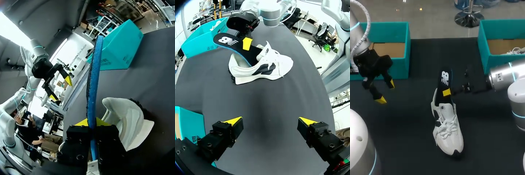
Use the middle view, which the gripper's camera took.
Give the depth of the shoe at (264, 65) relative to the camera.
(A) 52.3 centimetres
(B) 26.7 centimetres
B
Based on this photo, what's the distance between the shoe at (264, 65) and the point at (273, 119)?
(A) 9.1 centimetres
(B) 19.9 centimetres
B
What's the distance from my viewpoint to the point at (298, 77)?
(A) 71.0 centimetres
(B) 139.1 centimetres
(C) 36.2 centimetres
C
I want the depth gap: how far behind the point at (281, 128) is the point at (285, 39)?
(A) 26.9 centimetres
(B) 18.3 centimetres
A
